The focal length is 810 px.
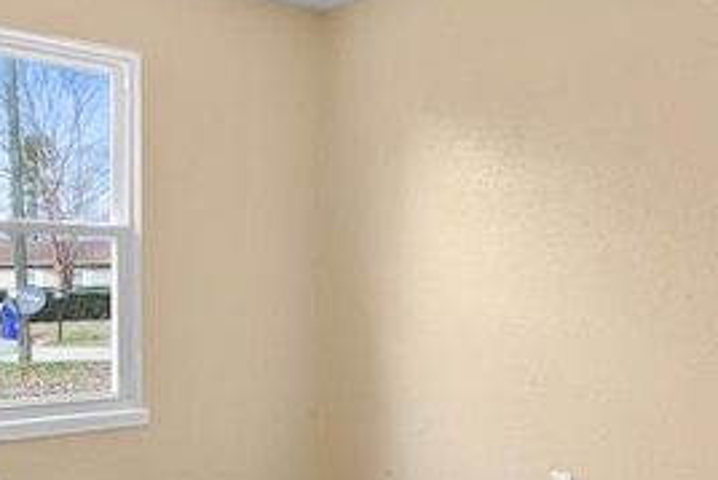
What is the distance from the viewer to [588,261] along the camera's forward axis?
10.2ft

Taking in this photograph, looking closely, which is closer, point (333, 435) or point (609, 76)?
point (609, 76)

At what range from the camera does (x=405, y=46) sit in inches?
149

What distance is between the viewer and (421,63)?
3708 millimetres

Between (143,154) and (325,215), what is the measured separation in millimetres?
1057

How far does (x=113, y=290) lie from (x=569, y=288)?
5.91 ft

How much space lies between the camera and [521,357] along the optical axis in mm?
3310

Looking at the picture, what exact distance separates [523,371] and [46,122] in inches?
83.9

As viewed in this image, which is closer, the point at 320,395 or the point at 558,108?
the point at 558,108

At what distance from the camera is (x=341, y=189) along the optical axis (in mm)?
4043

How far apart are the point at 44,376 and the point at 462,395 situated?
67.7 inches

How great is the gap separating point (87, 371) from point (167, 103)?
122 centimetres

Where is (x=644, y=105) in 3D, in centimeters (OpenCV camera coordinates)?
(93, -45, 298)

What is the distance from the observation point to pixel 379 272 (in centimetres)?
386

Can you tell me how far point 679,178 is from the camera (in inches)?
114

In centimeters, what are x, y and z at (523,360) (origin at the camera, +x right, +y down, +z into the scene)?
(60, 46, 330)

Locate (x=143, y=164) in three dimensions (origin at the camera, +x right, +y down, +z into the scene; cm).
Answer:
(-94, -33, 343)

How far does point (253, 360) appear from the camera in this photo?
150 inches

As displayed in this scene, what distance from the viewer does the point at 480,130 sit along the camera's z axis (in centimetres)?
347

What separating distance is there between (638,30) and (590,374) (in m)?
1.20
